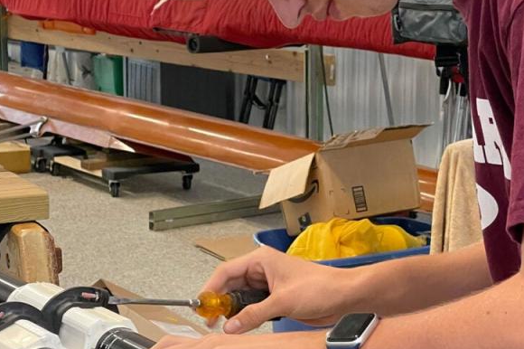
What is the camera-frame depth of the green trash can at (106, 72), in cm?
736.1
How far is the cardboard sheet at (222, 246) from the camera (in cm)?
370.1
